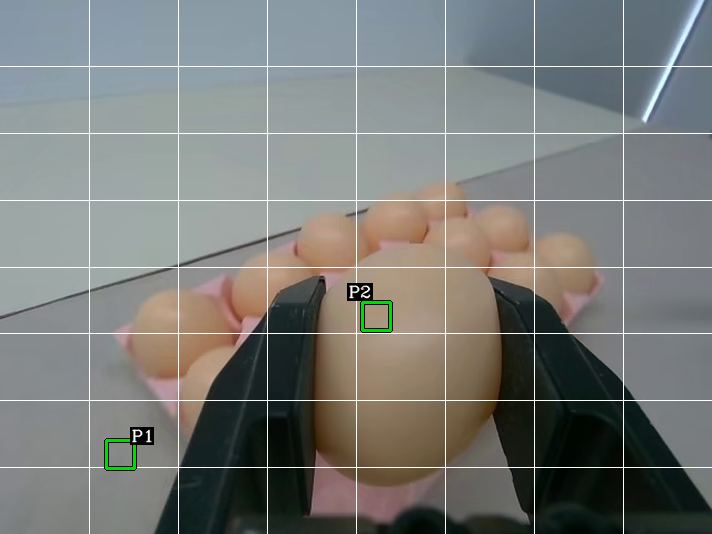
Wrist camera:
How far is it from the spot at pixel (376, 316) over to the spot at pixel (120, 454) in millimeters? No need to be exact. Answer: Approximately 144 millimetres.
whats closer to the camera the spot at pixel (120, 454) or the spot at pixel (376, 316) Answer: The spot at pixel (376, 316).
